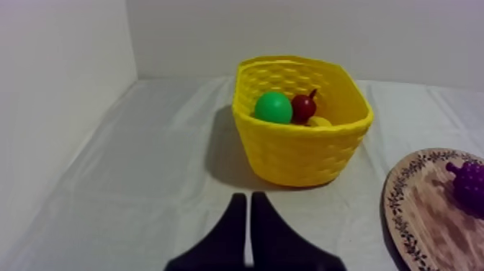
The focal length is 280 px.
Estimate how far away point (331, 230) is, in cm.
31.8
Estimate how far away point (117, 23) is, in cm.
59.1
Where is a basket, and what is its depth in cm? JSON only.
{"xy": [302, 155], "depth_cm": 33.9}
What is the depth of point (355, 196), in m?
0.36
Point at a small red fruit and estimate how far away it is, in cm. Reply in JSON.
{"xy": [302, 107], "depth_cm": 48.8}
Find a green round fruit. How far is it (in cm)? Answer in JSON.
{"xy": [274, 108], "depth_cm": 46.0}
